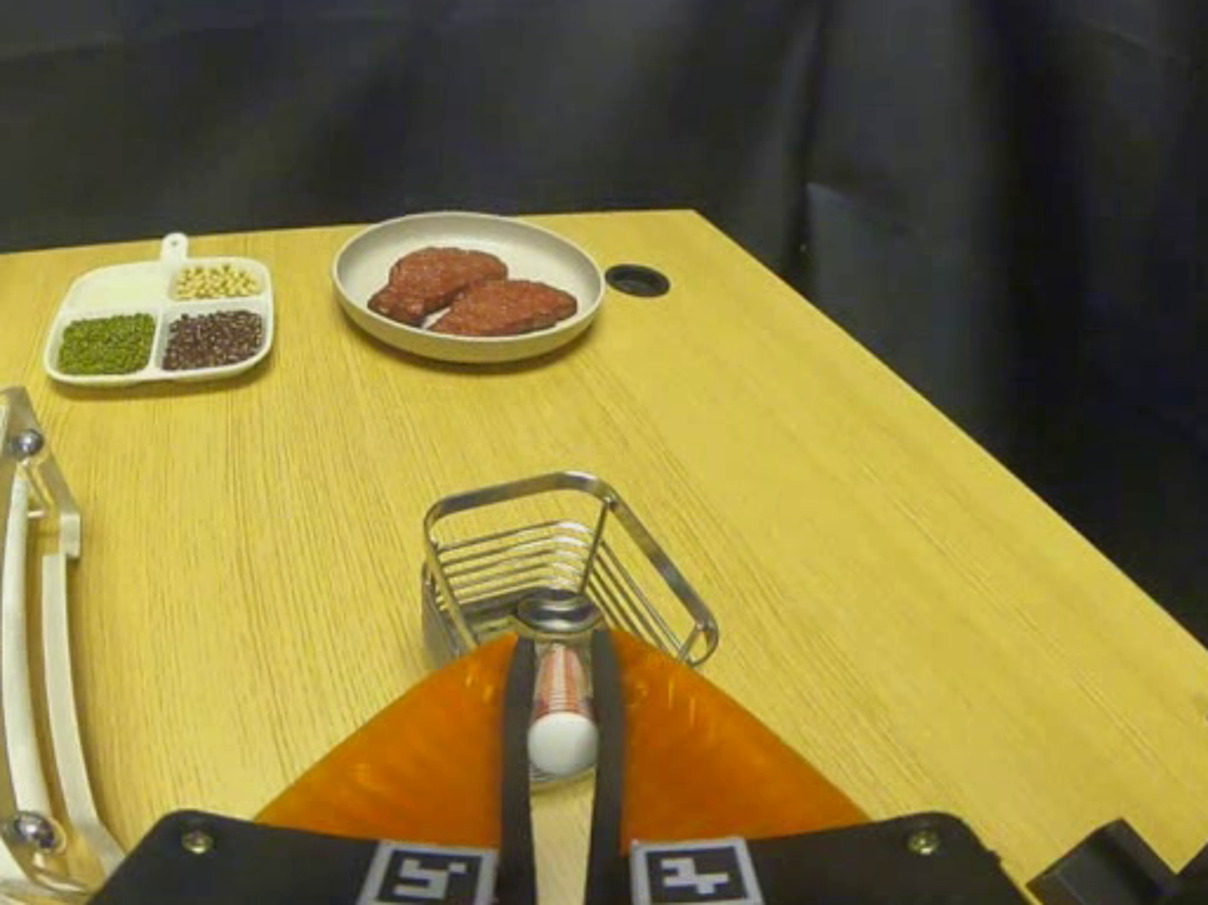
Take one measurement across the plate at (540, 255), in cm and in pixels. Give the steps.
Real size ~ 19.9 cm
Edge pixels: (335, 287), (604, 287)
Size in the image = 604 - 335 = 269 px
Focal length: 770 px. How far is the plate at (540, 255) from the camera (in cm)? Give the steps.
Distance = focal length * real size / size in the image = 770 * 19.9 / 269 = 57.0 cm
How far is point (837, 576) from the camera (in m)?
0.35
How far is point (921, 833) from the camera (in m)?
0.07
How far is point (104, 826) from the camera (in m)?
0.18
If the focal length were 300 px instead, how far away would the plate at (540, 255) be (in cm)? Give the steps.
Distance = focal length * real size / size in the image = 300 * 19.9 / 269 = 22.2 cm
